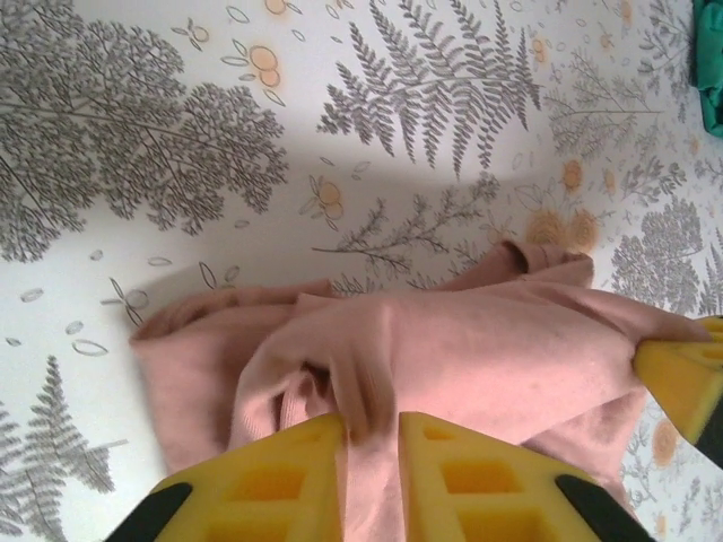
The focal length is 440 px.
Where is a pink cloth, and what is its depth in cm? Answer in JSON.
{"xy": [513, 352], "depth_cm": 14.8}
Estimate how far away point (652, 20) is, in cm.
34.7
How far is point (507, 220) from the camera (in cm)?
25.4
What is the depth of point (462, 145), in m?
0.23
